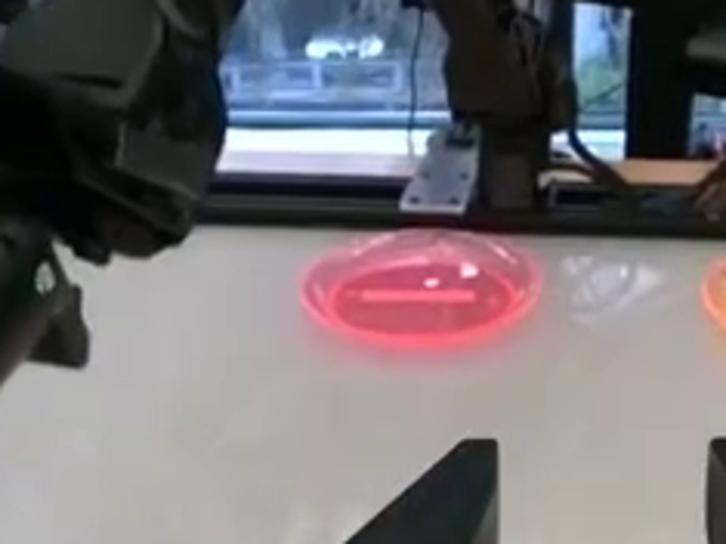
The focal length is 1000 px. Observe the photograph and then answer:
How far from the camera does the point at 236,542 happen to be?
1.525 feet

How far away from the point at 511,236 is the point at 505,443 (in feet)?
0.84

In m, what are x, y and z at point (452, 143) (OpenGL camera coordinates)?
(0.079, 0.109, -0.855)

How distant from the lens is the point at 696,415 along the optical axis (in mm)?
525

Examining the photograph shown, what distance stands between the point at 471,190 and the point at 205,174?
0.48 metres

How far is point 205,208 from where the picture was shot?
2.592 ft

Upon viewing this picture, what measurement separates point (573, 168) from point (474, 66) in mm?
134

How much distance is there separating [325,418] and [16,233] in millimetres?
301

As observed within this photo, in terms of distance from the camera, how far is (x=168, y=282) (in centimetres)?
70.0

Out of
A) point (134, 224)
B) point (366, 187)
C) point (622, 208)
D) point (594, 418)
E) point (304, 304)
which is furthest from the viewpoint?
point (366, 187)

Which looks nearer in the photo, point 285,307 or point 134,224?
point 134,224

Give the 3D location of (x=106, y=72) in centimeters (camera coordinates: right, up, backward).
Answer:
(-6.6, 5.2, -27.6)

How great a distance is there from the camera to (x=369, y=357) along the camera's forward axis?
0.60m

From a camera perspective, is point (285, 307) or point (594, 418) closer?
point (594, 418)

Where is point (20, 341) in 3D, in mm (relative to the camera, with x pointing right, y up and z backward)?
(-85, -18, -267)

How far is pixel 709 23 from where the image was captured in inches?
40.69

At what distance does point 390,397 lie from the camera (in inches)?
22.19

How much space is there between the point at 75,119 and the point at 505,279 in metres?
0.44

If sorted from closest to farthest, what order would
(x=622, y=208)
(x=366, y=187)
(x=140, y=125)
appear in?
(x=140, y=125) → (x=622, y=208) → (x=366, y=187)

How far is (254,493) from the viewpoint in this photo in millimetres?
496

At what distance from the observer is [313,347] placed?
61.4 cm

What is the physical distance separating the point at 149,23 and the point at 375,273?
0.41 m
